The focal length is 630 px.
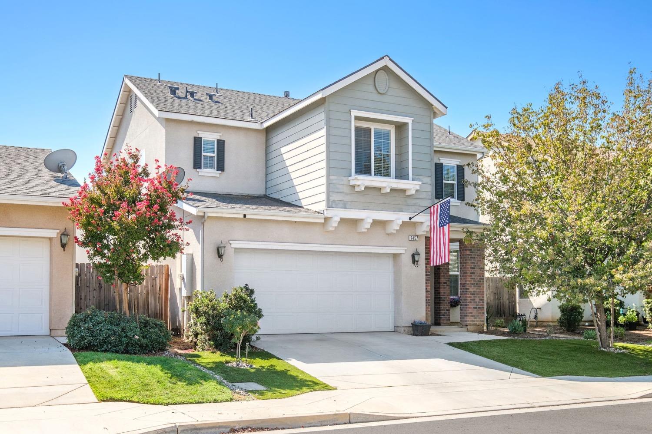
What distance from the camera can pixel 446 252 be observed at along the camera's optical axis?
15.9 meters

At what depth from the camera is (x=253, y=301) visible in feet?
47.8

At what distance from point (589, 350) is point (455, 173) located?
772 centimetres

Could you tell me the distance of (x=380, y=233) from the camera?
1838cm

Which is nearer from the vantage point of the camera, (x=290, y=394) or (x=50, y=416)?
(x=50, y=416)

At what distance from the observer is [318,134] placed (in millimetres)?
17641

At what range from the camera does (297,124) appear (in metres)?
18.8

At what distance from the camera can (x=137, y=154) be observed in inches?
573

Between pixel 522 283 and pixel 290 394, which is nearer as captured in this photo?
pixel 290 394

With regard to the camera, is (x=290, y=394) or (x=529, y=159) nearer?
(x=290, y=394)

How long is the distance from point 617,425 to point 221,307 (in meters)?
8.36

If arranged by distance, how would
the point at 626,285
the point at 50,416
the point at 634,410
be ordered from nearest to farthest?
the point at 50,416 < the point at 634,410 < the point at 626,285

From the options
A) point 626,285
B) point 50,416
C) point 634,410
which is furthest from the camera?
point 626,285

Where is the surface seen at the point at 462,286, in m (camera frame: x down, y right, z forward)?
(2.23, 4.36, 20.22)

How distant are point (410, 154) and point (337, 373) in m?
7.77

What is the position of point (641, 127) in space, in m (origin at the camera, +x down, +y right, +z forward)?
(-2.25, 7.92, 15.86)

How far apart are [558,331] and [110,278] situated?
14.8 metres

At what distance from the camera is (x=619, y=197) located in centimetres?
1541

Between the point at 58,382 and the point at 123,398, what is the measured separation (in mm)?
1485

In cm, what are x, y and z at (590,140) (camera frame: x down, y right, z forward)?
(-197, 678, 1617)

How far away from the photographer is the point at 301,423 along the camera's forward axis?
9.22 m

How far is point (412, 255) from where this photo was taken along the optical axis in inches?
737

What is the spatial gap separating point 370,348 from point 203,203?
5.65m
